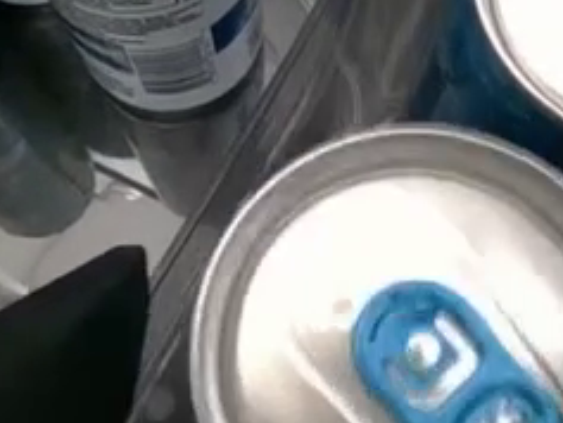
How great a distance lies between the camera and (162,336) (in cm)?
22.6

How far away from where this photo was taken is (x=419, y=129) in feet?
0.312

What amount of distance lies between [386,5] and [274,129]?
60mm

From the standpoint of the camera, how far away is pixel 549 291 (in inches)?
3.63

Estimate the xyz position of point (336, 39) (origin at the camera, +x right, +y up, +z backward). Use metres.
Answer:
(0.018, 0.058, -0.254)

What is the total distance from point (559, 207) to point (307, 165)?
0.102ft

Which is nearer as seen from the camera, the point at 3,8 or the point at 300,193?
the point at 300,193

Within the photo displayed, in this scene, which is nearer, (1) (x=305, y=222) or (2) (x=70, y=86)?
(1) (x=305, y=222)

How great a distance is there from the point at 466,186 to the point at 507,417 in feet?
0.089

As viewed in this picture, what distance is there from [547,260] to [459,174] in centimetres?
1.5

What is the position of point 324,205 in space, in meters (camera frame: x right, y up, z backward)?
(0.005, 0.001, -0.095)

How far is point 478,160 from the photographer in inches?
3.73

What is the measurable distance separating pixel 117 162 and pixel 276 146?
5.0cm

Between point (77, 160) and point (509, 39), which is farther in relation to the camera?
point (77, 160)

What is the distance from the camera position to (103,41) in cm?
18.8

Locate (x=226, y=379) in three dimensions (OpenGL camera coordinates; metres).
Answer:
(-0.006, -0.019, -0.091)

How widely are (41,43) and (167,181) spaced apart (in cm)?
6.5

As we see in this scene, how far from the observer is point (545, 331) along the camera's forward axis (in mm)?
91

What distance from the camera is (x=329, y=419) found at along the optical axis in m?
0.089

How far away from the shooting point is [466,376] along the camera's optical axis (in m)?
0.089

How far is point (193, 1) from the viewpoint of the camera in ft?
0.572
